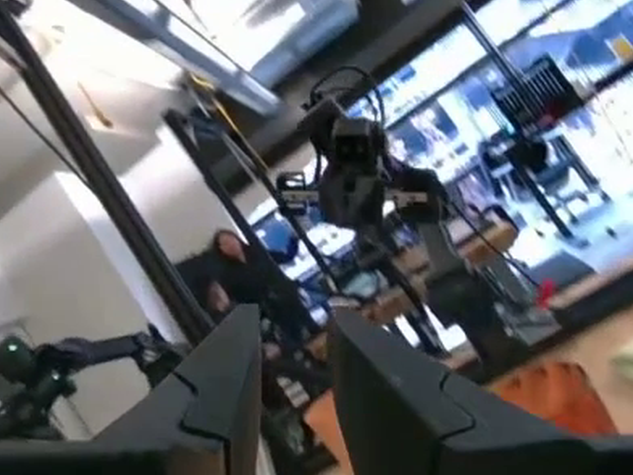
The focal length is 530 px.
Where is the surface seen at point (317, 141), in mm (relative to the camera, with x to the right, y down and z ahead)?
(-1, -115, 634)

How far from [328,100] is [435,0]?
14.113ft

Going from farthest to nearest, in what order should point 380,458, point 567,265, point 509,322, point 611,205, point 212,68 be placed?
point 611,205 > point 212,68 > point 567,265 > point 509,322 > point 380,458

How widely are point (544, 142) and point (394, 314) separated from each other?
10.445 ft

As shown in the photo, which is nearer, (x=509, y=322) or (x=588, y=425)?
(x=588, y=425)

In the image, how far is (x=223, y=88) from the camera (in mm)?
3399

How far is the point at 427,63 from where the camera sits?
4516 millimetres

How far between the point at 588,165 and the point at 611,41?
0.941m

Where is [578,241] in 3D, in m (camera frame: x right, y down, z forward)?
(1.899, 0.030, 4.068)

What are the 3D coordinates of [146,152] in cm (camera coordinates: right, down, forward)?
(-146.4, -72.7, 438.1)

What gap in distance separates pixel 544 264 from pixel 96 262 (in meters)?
3.497

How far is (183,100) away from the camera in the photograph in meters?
4.322

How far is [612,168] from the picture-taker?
4.340 metres

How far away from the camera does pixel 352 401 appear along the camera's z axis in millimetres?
92

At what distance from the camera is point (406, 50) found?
4552mm

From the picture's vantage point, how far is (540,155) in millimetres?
4396

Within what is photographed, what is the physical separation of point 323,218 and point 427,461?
55.2cm

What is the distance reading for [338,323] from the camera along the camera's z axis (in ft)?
0.329

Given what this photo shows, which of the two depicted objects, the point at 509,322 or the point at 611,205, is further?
the point at 611,205

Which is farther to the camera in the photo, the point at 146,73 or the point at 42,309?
the point at 42,309

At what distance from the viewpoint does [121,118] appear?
12.008ft

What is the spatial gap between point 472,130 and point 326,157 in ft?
13.538

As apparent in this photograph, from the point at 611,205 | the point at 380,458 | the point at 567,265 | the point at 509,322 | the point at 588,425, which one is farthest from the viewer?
the point at 611,205
